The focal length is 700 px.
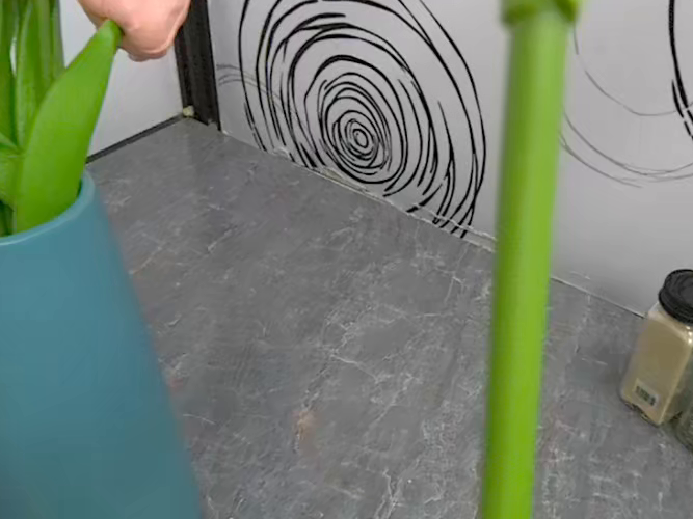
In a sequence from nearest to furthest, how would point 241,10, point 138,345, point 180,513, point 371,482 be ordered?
point 138,345, point 180,513, point 371,482, point 241,10

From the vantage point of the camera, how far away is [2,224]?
298 millimetres

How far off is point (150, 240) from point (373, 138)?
0.817 feet

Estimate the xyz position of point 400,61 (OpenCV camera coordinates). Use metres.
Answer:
(0.058, -0.179, 0.701)

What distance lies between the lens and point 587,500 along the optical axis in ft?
1.428

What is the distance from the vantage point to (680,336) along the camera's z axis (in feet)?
1.430

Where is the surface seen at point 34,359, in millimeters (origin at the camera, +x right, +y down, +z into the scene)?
(-119, 39, 304)

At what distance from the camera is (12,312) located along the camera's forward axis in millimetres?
292

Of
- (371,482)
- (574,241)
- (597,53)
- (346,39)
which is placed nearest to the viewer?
(371,482)

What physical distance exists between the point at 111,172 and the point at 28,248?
1.563ft

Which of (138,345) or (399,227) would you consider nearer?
(138,345)

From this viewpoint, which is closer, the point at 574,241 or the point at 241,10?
the point at 574,241

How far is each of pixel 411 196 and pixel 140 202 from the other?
0.265 m

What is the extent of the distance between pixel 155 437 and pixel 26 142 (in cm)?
14.5

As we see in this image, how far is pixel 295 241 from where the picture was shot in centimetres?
66.1

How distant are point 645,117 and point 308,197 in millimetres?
328

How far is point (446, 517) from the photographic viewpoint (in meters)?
0.432

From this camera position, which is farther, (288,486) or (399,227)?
(399,227)

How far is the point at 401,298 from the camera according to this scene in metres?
0.599

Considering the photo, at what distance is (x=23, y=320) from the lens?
0.966ft

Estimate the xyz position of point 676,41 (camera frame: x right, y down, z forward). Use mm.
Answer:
(261, -162, 523)

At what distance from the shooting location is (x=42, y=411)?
31.8cm

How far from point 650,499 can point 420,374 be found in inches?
7.44
